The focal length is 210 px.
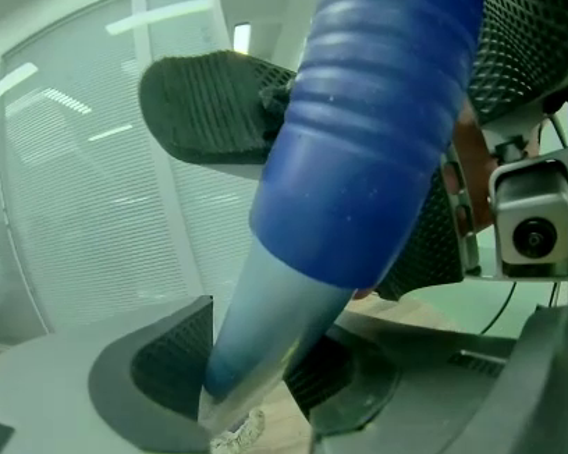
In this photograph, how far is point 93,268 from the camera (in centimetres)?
92.0

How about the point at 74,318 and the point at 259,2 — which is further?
the point at 259,2

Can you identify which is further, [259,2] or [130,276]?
[259,2]

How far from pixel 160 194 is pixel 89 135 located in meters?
0.55

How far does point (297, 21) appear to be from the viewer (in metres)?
2.14

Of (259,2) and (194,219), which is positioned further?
(259,2)

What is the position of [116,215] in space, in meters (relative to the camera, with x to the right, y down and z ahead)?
(-0.887, -0.036, 0.899)

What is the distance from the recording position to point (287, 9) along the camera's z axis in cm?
203.3

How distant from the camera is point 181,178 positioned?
96.0cm

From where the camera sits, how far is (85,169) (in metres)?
0.79

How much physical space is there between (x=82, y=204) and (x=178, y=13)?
126.9cm

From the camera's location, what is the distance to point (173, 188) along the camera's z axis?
3.141ft

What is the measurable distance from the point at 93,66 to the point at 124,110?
0.39 meters

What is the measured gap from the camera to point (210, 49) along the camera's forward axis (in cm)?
84.2

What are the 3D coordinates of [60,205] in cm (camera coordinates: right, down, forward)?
(-126.5, -7.3, 78.6)

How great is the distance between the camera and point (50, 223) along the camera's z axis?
0.79 meters

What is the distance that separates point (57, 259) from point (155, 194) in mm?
817
